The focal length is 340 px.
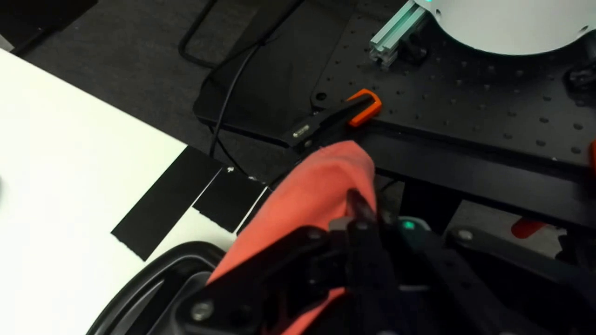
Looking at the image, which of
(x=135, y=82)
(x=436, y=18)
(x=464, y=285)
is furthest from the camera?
(x=135, y=82)

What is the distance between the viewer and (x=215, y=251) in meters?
0.25

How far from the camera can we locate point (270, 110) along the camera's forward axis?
0.37 meters

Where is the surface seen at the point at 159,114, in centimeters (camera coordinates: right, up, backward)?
(-59.4, 22.8, -145.0)

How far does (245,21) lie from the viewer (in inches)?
64.96

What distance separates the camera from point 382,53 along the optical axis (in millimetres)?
356

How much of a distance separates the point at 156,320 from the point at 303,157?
18.1 centimetres

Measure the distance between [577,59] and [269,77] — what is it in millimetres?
301

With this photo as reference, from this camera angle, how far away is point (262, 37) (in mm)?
391

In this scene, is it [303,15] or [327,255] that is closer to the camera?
[327,255]

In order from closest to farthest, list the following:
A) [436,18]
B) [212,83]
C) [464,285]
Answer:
1. [464,285]
2. [436,18]
3. [212,83]

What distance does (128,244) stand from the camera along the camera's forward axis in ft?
0.99

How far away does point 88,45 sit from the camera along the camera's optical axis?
178.2cm

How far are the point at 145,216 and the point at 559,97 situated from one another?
1.276ft

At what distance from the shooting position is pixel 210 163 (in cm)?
33.2

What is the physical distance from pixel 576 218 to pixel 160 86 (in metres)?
1.57

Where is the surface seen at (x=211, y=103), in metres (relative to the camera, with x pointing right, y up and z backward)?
(-0.103, 0.076, -0.400)

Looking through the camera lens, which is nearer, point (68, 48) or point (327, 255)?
point (327, 255)

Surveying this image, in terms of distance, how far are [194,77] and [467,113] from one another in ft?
4.60

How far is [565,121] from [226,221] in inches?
12.03

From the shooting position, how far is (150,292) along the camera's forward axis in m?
0.26

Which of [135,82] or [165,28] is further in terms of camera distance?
[165,28]

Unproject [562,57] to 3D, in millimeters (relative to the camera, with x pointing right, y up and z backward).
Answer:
(247, 104, -322)
